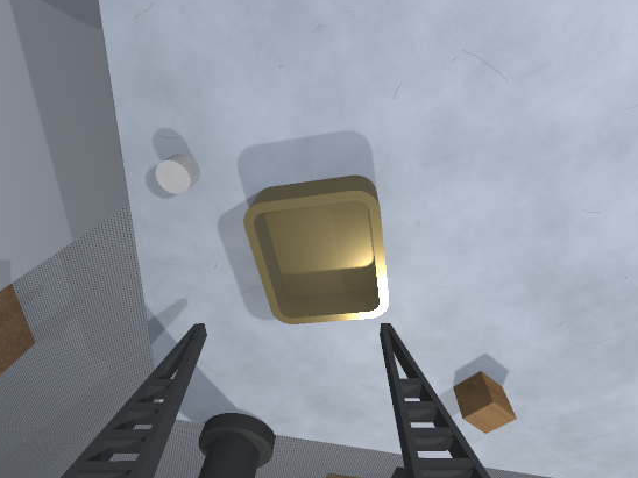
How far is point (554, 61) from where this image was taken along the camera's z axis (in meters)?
0.196

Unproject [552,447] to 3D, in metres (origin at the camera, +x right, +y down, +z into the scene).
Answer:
(0.271, 0.242, 0.376)

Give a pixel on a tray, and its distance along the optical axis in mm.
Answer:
(320,250), 270 mm

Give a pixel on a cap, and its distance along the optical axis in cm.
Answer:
(177,173), 23.3 cm

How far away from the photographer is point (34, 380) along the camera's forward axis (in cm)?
157.6

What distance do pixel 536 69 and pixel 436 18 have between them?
0.069 meters

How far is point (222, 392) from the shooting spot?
37.4 centimetres

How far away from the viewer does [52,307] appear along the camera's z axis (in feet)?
4.371

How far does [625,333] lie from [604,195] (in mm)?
146

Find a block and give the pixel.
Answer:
(483, 402)

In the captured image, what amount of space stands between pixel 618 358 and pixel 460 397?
14.9 cm

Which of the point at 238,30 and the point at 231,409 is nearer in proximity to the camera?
the point at 238,30

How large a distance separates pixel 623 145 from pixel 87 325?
1.666 meters

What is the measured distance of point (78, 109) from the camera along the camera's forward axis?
66.7 cm

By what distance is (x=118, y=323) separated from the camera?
134.7 centimetres

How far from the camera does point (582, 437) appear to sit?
363mm

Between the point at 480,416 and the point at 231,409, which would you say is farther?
the point at 231,409

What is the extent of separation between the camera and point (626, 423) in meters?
0.346

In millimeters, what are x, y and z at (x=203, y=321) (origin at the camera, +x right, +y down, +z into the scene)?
(-112, 80, 323)
